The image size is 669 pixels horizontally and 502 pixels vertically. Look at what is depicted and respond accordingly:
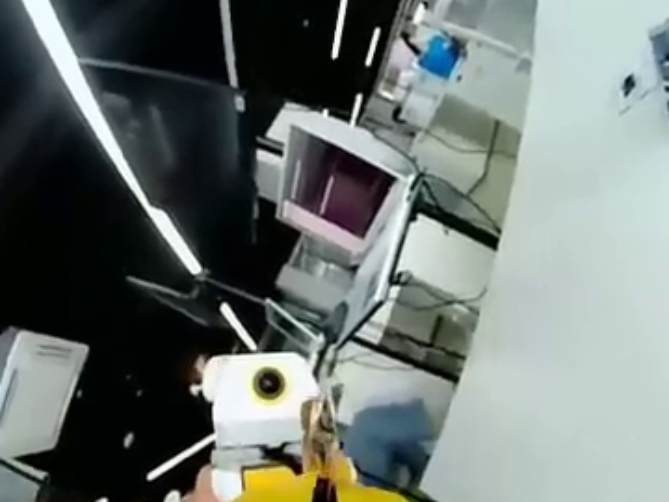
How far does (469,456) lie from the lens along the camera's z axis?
31.6 centimetres

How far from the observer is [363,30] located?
16.890 ft

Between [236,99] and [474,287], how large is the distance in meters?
1.54

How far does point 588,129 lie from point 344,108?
532.9cm

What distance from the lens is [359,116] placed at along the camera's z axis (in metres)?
5.28

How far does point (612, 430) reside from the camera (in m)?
0.17

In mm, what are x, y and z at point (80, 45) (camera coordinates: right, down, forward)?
(-1472, -1279, 1746)

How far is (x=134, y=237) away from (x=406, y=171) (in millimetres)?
2949

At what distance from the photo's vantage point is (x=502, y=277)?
44.3 cm

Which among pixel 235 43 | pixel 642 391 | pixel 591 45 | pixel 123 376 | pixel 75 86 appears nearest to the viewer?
pixel 642 391

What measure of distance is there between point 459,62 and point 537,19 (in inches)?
77.48

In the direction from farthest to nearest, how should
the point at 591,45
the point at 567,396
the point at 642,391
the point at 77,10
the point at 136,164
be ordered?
the point at 77,10, the point at 136,164, the point at 591,45, the point at 567,396, the point at 642,391

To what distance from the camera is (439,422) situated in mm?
1580

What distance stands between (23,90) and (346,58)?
461.5 cm

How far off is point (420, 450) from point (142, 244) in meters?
2.78

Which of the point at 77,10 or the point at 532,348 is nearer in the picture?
the point at 532,348

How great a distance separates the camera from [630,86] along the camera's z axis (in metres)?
0.27

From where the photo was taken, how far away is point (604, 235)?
0.860 feet

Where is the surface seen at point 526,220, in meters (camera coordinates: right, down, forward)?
(0.233, -0.042, 0.439)

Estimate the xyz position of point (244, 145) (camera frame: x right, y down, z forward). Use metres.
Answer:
(-0.155, -0.186, 0.659)

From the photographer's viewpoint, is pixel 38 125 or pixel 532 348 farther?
pixel 38 125

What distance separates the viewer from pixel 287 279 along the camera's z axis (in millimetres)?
5561

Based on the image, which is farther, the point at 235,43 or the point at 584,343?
the point at 235,43
